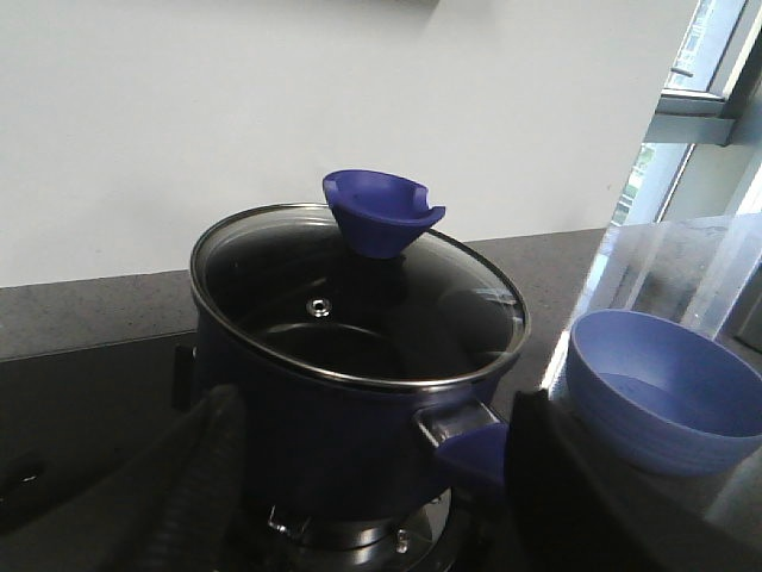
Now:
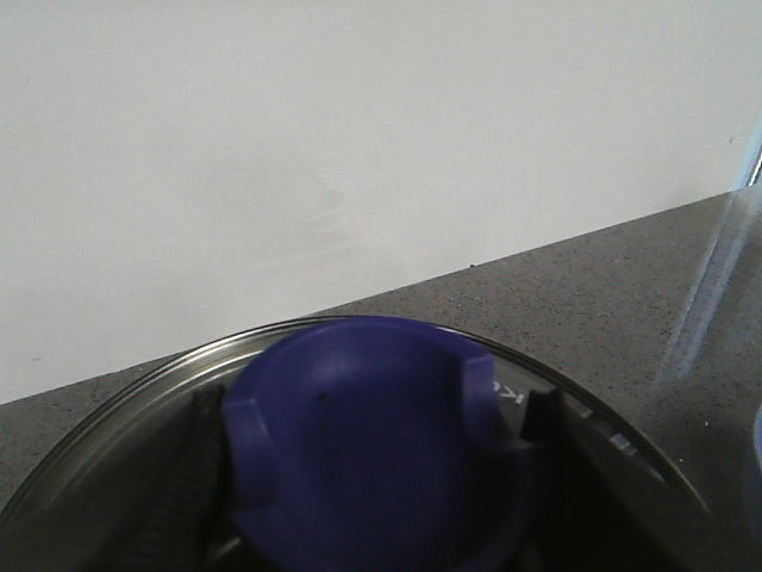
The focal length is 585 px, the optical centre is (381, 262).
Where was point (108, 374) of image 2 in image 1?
[144, 274]
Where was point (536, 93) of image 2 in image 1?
[468, 124]
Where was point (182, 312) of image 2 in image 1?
hidden
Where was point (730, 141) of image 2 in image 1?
[607, 187]
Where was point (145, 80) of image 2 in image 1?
[216, 68]
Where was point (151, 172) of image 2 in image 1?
[206, 130]
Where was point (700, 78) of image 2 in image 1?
[585, 135]
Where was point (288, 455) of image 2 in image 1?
[342, 195]
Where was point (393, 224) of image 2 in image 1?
hidden
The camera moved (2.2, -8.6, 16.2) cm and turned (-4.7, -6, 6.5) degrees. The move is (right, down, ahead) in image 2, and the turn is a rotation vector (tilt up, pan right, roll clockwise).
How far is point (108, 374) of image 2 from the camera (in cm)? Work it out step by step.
In image 1: (144, 274)
Lens distortion: small
Corrected for the turn = (144, 274) rotated by (4.7, 6, -6.5) degrees = (213, 249)
Shift in y = 249 - 374 = -125 px
Pixels from centre = 249 - 262 = -13 px
Depth = (focal length * move down - pixels from centre * move ahead) / shift = (585 * (-8.6) - (-13) * 16.2) / (-125) = (-5031 - (-210.6)) / (-125) = -4820.4 / (-125) = 38.6 cm
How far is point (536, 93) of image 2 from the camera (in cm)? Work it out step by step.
In image 1: (468, 124)
Lens distortion: small
Corrected for the turn = (468, 124) rotated by (4.7, 6, -6.5) degrees = (515, 56)
Shift in y = 56 - 93 = -37 px
Pixels from centre = 56 - 262 = -206 px
Depth = (focal length * move down - pixels from centre * move ahead) / shift = (585 * (-8.6) - (-206) * 16.2) / (-37) = (-5031 - (-3337.2)) / (-37) = -1693.8 / (-37) = 45.8 cm
